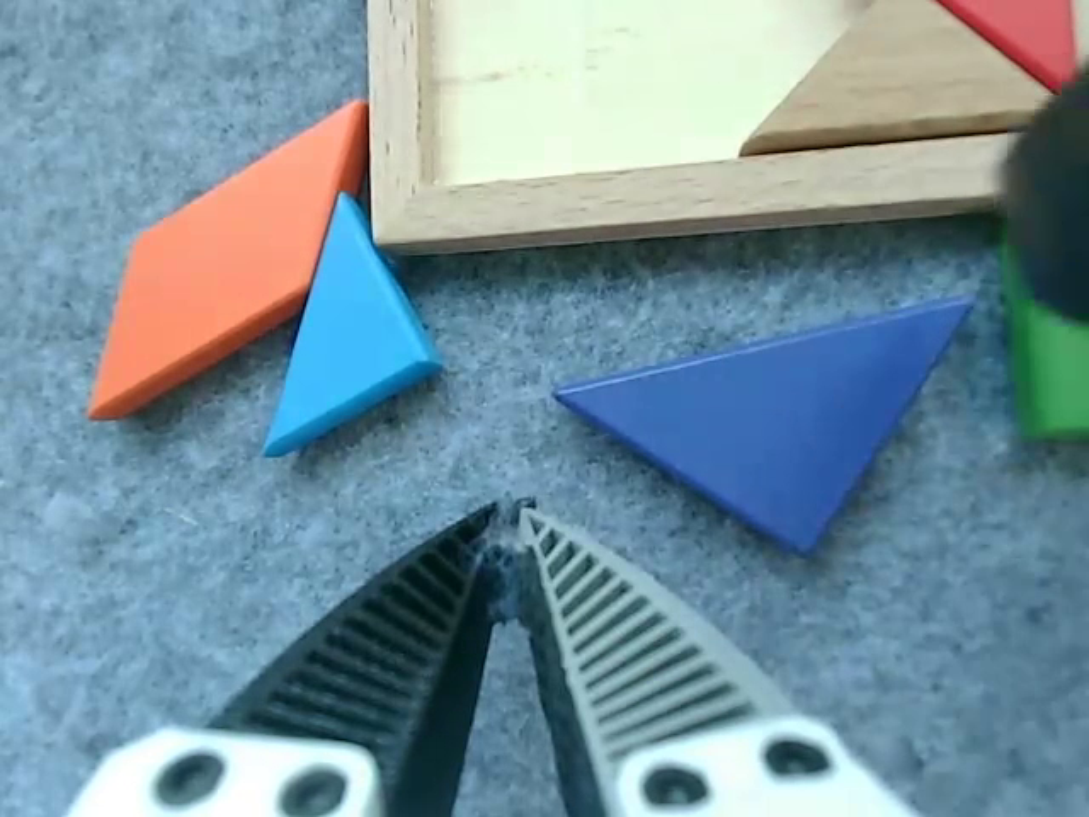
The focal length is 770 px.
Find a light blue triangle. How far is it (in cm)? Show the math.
Position in the image: (351, 334)
Edge pixels: (300, 322), (439, 365)
Size in the image = sqrt((439 - 300)^2 + (365 - 322)^2) = 145 px
True size: about 2.6 cm
Depth = focal length * true size / size in the image = 770 * 2.6 / 145 = 13.8 cm
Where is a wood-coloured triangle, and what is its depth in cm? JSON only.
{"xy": [887, 94], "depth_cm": 12.0}
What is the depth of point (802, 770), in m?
0.07
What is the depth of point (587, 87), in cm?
13.4
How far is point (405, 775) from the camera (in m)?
0.08
